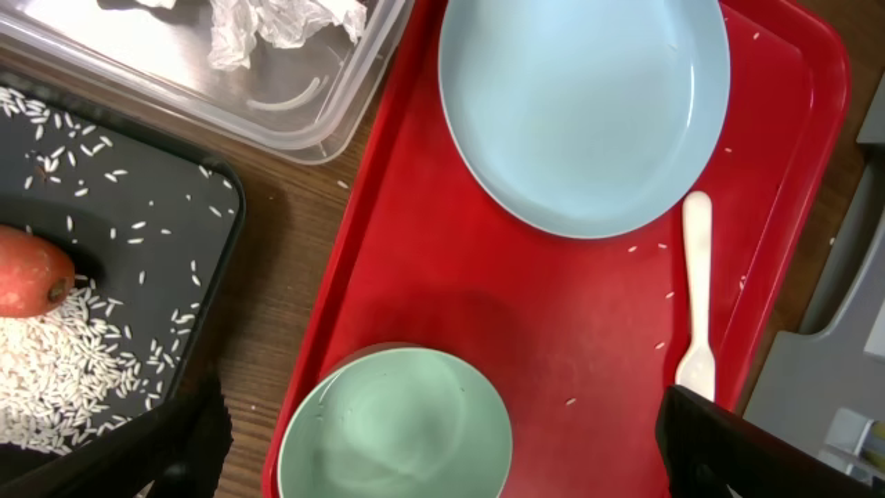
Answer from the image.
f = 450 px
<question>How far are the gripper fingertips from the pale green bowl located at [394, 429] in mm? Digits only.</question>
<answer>194</answer>
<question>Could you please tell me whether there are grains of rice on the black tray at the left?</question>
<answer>Yes, there are.</answer>
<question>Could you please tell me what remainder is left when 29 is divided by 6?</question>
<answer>A remainder of 5.</answer>
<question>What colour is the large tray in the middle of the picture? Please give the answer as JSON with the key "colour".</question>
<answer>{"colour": "red"}</answer>
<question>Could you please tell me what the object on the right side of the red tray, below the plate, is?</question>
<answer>It is a white plastic spoon.</answer>
